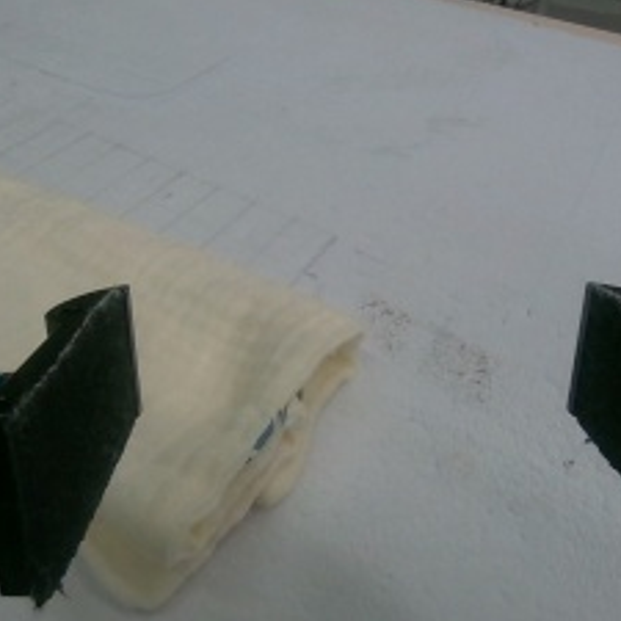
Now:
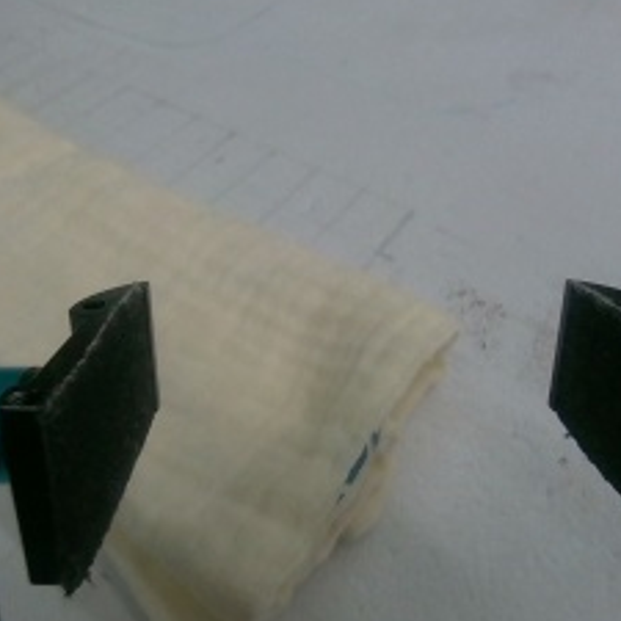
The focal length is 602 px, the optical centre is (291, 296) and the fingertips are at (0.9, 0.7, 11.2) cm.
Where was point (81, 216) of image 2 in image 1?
[46, 242]
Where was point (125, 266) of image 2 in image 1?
[82, 282]
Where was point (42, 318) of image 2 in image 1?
[9, 328]
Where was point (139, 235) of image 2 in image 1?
[95, 257]
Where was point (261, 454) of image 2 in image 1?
[189, 431]
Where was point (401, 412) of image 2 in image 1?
[313, 399]
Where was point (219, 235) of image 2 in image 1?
[164, 257]
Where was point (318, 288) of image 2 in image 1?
[246, 298]
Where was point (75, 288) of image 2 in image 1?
[40, 300]
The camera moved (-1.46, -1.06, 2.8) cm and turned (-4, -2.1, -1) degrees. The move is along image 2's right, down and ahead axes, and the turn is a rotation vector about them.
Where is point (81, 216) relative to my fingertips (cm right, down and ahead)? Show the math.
Match in image 1: (46, 242)
Lens distortion: small
Corrected for the turn = (46, 242) rotated by (4, 2.1, 1) degrees = (71, 196)
Disparity in y = 196 - 216 = -20 px
Pixels from centre = 196 - 296 = -100 px
Depth = (focal length · move down - pixels from centre · move ahead) / disparity = (602 · (-1.06) - (-100) · 2.8) / (-20) = (-638.12 - (-280)) / (-20) = -358.12 / (-20) = 17.9 cm
Right of the camera = (x - centre x) · depth / focal length = (81 - 291) · 17.9 / 602 = -6.2 cm
Down from the camera = (y - centre y) · depth / focal length = (216 - 296) · 17.9 / 602 = -2.4 cm
From the fingertips = (right, down, depth) - fingertips = (-6.2, -2.4, 17.9) - (0.9, 0.7, 11.2) = (-7.1, -3.1, 6.7) cm
Between the fingers? no
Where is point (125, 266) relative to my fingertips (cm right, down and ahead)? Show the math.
Match in image 1: (82, 282)
Lens distortion: small
Corrected for the turn = (82, 282) rotated by (4, 2.1, 1) degrees = (106, 237)
Disparity in y = 237 - 266 = -29 px
Pixels from centre = 237 - 296 = -59 px
Depth = (focal length · move down - pixels from centre · move ahead) / disparity = (602 · (-1.06) - (-59) · 2.8) / (-29) = (-638.12 - (-165.2)) / (-29) = -472.92 / (-29) = 16.3 cm
Right of the camera = (x - centre x) · depth / focal length = (125 - 291) · 16.3 / 602 = -4.5 cm
Down from the camera = (y - centre y) · depth / focal length = (266 - 296) · 16.3 / 602 = -0.8 cm
From the fingertips = (right, down, depth) - fingertips = (-4.5, -0.8, 16.3) - (0.9, 0.7, 11.2) = (-5.4, -1.5, 5.1) cm
Between the fingers? no
